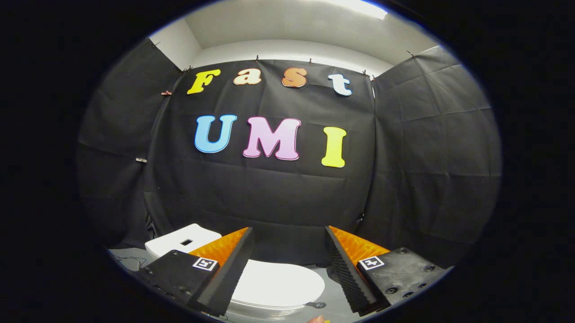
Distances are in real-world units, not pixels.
pixel x=282, y=86 → pixel x=338, y=89 length - 0.466 metres.
nearer to lens (pixel x=397, y=144 / pixel x=282, y=86) - Pixel x=397, y=144.
pixel x=372, y=154 depth - 1.006 metres.
